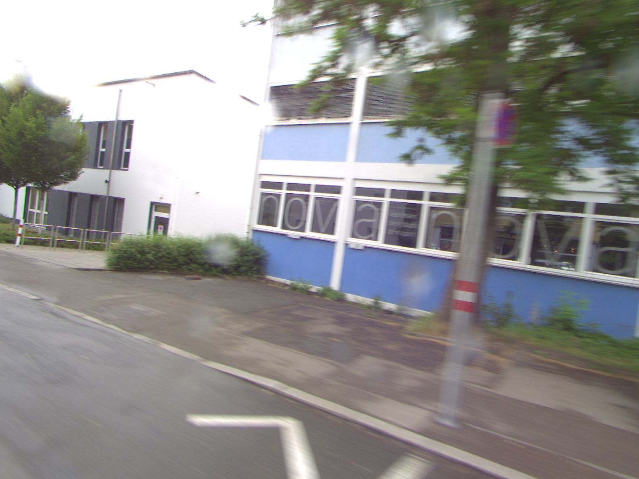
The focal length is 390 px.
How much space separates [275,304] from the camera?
26.7ft

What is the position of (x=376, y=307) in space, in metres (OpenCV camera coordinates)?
(1.66, 1.87, 11.23)

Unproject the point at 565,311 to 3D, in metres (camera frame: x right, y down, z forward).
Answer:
(5.39, 1.51, 8.28)

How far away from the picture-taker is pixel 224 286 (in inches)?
404

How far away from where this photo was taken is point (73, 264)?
11.5 m

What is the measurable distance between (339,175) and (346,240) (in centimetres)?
212

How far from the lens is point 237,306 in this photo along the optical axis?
7.67 meters

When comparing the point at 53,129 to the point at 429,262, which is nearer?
the point at 429,262

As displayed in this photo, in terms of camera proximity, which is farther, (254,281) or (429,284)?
(254,281)

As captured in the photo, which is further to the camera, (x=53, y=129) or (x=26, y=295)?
(x=53, y=129)

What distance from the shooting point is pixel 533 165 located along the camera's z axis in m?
4.30

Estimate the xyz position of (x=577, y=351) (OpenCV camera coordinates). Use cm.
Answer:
(438, 183, 641)

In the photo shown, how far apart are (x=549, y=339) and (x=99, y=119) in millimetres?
25558

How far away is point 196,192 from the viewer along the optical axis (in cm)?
2045

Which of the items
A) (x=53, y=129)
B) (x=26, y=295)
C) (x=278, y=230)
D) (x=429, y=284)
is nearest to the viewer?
(x=26, y=295)

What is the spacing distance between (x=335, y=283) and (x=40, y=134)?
46.4 ft

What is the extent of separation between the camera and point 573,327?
26.9ft

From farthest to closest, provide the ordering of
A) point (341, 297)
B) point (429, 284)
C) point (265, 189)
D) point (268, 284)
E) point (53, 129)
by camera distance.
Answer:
1. point (53, 129)
2. point (265, 189)
3. point (268, 284)
4. point (341, 297)
5. point (429, 284)

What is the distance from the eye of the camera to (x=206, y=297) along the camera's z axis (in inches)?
329

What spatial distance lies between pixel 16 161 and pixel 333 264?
14.7 metres

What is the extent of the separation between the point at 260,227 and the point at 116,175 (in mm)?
12350

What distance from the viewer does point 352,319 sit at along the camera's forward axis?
7.46 m

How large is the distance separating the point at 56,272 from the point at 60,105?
486 inches
